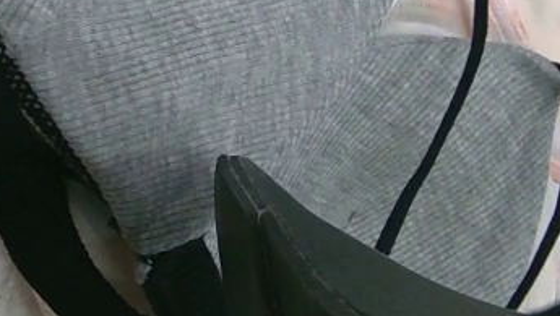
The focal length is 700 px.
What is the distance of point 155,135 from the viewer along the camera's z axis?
148 millimetres

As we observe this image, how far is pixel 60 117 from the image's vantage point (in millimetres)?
135

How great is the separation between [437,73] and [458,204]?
41 millimetres

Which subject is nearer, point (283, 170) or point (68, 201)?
point (68, 201)

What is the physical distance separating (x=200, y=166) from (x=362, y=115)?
2.36 inches

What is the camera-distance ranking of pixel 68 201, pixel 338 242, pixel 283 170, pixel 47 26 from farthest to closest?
pixel 283 170, pixel 68 201, pixel 47 26, pixel 338 242

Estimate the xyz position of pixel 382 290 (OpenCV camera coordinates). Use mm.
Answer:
(10, 14, 81)

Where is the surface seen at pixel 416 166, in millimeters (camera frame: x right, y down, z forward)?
(35, 2, 199)

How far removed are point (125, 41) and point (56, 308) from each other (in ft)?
0.22

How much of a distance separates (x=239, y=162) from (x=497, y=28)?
0.553 feet

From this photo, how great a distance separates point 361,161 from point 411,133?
1.7 centimetres

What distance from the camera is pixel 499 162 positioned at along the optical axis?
0.23 meters

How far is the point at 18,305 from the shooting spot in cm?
18.5

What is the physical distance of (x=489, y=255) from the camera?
0.23 m

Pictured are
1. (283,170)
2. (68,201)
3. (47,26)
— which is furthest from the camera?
(283,170)

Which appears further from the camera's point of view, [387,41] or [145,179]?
[387,41]

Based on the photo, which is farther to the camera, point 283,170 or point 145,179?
point 283,170

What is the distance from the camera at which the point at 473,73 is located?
20.5 centimetres

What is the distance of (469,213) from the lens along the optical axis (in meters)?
0.23

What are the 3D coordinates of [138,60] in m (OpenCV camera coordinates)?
(-0.030, -0.020, 0.144)

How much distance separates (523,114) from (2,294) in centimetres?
15.8

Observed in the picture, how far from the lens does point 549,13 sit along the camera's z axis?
292mm

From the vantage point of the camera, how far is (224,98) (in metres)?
0.16
